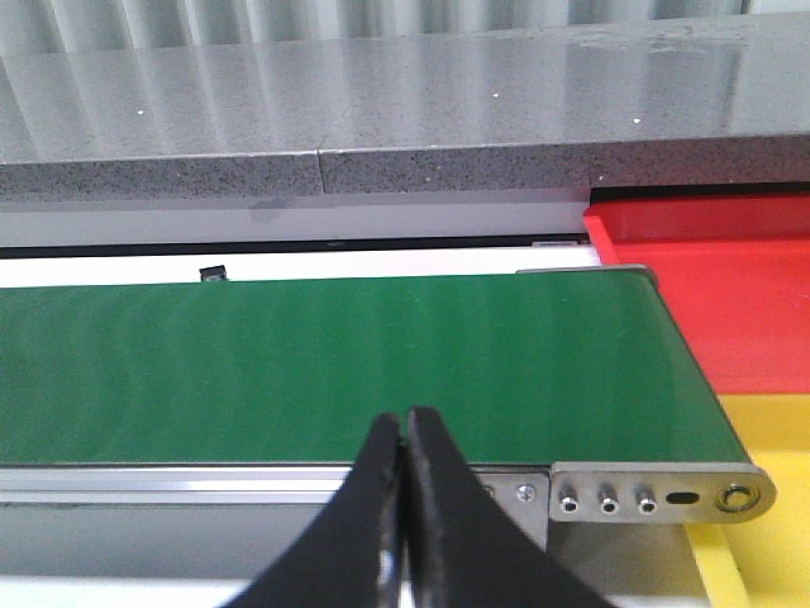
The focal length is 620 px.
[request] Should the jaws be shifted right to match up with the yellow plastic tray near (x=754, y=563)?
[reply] Yes.
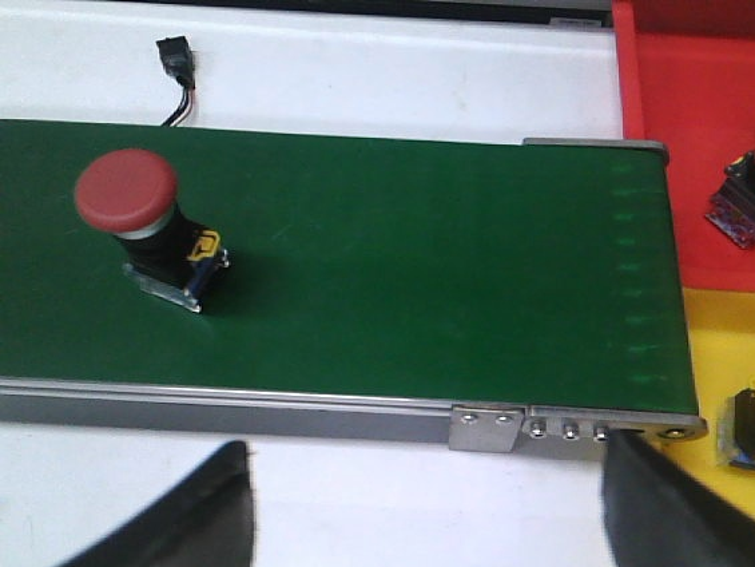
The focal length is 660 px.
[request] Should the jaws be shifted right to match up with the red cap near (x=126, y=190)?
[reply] No.
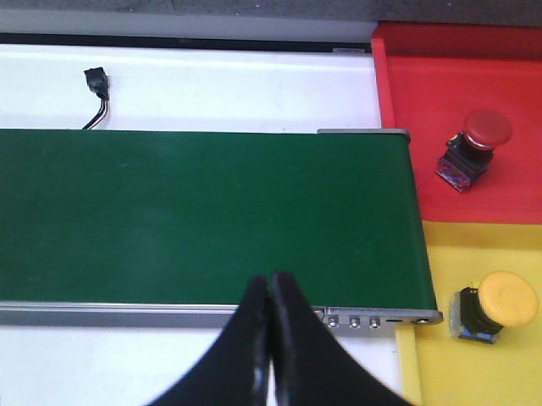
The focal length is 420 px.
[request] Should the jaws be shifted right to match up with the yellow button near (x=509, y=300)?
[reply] Yes.
